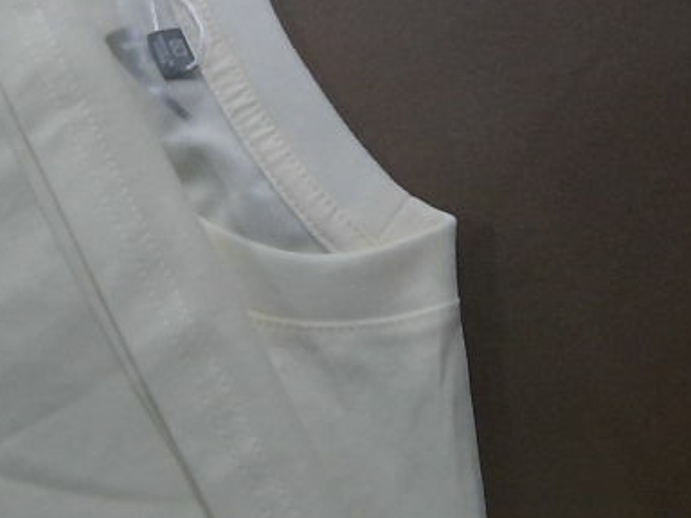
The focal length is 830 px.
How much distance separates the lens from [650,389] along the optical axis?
23.5cm

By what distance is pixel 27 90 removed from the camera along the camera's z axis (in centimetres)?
24.4

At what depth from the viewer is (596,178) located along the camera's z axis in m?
0.24

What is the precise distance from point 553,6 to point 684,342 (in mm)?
102

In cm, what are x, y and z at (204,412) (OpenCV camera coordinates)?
(-4.0, 4.3, 23.7)

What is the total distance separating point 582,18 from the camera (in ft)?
0.80

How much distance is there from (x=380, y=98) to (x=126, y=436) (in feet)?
0.40

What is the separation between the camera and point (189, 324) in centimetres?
23.8

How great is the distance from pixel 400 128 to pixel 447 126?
0.044 ft

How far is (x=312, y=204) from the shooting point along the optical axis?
23.8 centimetres

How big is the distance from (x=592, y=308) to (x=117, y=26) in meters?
0.16

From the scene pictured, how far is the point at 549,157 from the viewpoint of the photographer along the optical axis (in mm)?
240

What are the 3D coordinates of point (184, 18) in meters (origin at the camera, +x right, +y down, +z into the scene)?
(-0.049, -0.072, 0.244)

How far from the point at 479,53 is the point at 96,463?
0.532 ft

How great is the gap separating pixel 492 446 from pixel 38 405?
0.13 meters

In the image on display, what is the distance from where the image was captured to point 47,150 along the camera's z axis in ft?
0.80

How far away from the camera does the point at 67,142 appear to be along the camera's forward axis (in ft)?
0.80

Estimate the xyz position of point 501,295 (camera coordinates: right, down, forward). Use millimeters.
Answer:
(44, 10, 239)
